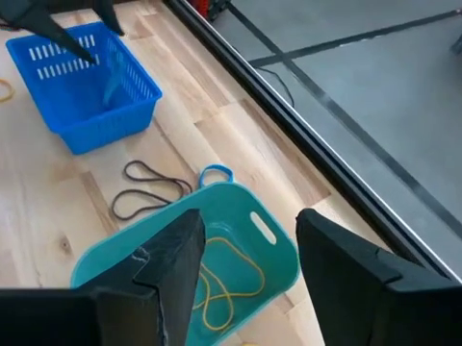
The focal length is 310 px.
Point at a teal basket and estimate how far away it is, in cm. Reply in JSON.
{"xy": [225, 202], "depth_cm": 28.3}
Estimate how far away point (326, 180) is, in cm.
36.6
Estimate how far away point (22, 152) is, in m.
0.325
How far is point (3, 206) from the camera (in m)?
0.289
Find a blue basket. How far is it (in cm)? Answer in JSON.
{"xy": [67, 82], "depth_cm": 38.9}
